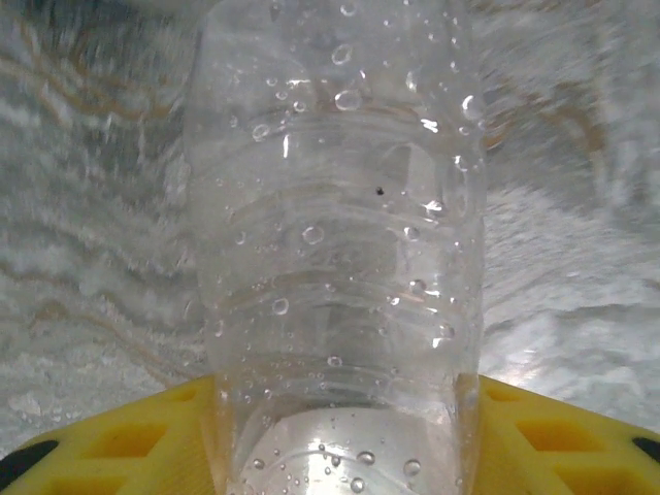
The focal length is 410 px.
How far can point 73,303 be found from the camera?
140 millimetres

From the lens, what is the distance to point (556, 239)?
6.13 inches

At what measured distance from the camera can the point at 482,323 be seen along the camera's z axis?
15.4 centimetres

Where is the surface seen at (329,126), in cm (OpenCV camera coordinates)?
(-0.2, -4.2, 14.1)

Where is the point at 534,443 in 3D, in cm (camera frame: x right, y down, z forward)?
(3.4, 3.3, 6.8)

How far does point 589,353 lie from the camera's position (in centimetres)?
16.0

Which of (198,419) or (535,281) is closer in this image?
(198,419)

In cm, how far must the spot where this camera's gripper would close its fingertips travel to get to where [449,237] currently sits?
8.0

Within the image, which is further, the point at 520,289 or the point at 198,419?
the point at 520,289

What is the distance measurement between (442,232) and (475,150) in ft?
0.109

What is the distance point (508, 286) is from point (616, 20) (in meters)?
0.110

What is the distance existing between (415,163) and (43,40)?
0.133 metres

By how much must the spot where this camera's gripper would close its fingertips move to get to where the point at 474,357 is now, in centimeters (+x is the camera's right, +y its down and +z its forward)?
(5.2, 0.7, 6.1)

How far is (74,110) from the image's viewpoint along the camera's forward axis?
13.7 cm

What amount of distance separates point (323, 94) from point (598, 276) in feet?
0.418

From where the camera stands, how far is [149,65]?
0.453 feet

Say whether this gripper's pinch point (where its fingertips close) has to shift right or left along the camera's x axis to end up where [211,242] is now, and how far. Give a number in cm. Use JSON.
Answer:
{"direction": "left", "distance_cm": 4.4}

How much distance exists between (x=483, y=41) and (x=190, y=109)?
4.31 inches

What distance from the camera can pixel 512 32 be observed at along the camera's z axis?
0.150m

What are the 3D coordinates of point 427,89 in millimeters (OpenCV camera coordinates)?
(33, -57, 146)

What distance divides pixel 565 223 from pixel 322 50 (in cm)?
11.2

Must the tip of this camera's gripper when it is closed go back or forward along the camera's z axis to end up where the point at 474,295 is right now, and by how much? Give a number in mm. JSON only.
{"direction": "forward", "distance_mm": 60}

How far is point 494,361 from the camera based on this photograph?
0.156 m

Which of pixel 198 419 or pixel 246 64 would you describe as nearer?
pixel 198 419

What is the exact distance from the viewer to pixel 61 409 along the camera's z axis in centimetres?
14.1
